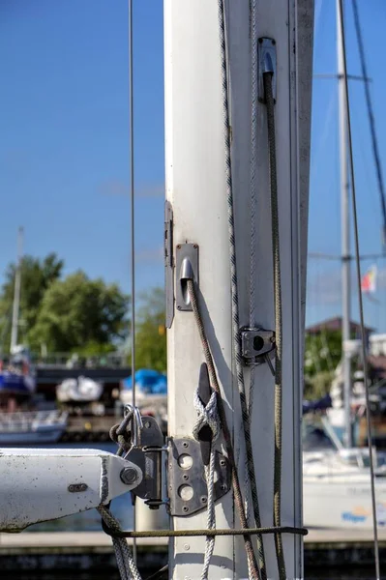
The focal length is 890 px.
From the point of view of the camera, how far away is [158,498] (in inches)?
93.7

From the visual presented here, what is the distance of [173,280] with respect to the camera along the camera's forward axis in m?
2.50

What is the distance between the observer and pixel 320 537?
510 inches

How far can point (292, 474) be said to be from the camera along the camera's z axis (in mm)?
2486

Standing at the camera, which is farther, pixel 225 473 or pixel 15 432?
pixel 15 432

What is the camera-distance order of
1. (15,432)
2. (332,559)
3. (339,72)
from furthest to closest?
1. (15,432)
2. (339,72)
3. (332,559)

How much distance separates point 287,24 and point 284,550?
152 cm

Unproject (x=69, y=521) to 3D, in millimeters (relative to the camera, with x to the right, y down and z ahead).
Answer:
(-2920, 5464, 20875)

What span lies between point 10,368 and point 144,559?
51.1 meters

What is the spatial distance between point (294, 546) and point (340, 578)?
34.5 feet

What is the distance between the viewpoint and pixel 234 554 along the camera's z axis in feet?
7.91

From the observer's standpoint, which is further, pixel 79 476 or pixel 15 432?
pixel 15 432

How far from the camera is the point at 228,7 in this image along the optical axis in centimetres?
256

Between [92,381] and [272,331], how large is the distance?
62883 millimetres

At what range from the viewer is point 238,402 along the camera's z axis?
7.98 feet

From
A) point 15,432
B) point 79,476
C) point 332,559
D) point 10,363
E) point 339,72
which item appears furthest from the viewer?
point 10,363

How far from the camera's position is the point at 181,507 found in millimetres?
2377

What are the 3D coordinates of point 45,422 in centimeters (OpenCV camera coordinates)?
(-762, 689, 4584)

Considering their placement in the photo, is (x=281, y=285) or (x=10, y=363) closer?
(x=281, y=285)

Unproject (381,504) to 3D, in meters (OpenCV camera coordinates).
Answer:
(3.43, 3.89, 16.08)

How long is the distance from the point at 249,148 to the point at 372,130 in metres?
15.9

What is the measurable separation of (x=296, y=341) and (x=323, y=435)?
26117 millimetres

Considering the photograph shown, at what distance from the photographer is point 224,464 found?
2381 millimetres
